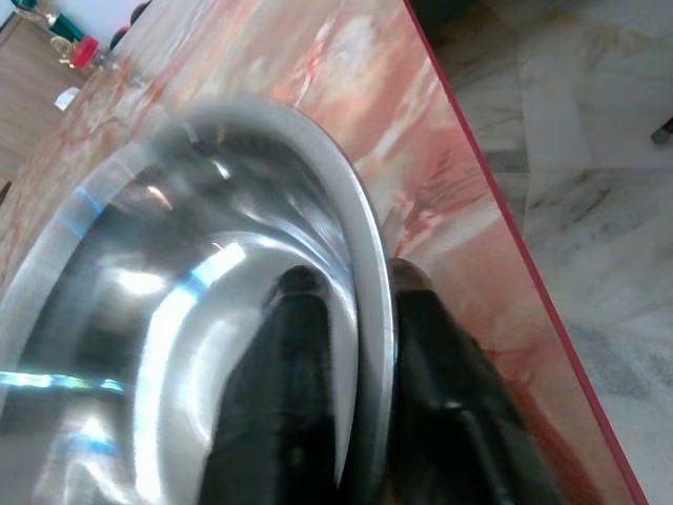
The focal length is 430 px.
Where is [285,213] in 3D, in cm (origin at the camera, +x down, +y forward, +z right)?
(-1.2, 14.2, -1.7)

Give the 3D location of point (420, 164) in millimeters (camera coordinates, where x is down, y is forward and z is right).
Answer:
(-29, 146, 29)

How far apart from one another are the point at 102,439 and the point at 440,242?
0.131 metres

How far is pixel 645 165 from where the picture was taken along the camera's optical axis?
2.735 feet

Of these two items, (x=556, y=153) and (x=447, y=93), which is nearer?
(x=447, y=93)

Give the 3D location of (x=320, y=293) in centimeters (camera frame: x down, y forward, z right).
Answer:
(0.8, 7.7, -0.3)

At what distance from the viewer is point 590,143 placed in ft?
3.053

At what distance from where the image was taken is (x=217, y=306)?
6.15 inches

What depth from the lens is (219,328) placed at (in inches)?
6.02

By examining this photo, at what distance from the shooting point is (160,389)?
0.503 ft

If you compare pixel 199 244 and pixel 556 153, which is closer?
pixel 199 244

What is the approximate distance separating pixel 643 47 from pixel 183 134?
114.9 cm

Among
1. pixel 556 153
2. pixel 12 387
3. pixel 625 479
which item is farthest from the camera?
pixel 556 153

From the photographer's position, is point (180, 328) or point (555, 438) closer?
point (555, 438)

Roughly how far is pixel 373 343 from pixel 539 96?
1.205 meters

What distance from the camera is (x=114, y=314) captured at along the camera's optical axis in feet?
0.513

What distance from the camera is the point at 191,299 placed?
161mm

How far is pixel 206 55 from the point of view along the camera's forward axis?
414mm

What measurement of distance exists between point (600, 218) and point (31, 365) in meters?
0.973

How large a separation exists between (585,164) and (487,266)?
976mm

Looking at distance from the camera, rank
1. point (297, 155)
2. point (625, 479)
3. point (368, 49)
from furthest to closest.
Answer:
point (368, 49)
point (297, 155)
point (625, 479)

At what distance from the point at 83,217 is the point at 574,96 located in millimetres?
1134

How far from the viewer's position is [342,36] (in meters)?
0.228
